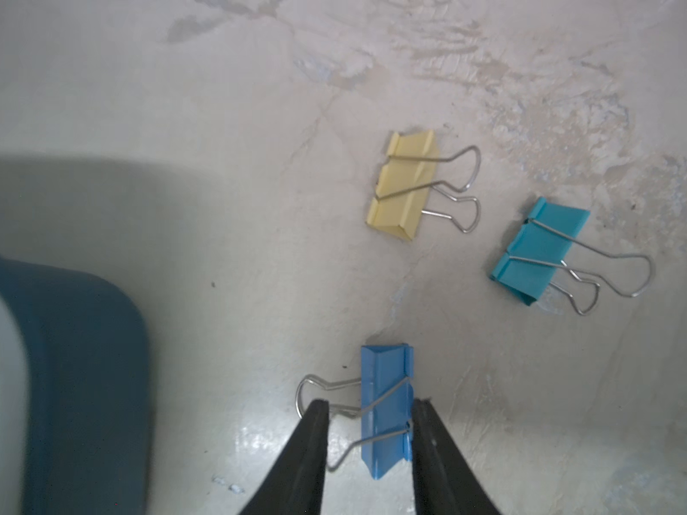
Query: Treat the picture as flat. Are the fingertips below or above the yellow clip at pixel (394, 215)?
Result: below
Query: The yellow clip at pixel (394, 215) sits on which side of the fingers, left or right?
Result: right
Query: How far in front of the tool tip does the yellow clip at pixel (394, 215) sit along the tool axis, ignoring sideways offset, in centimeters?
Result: 7.9 cm
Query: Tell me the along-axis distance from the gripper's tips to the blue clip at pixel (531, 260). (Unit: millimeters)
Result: 72 mm
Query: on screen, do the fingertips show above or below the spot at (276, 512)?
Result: above
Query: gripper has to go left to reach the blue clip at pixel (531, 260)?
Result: no
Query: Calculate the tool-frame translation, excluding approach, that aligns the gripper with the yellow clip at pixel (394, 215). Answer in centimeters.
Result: 1.1 cm right and 3.9 cm up
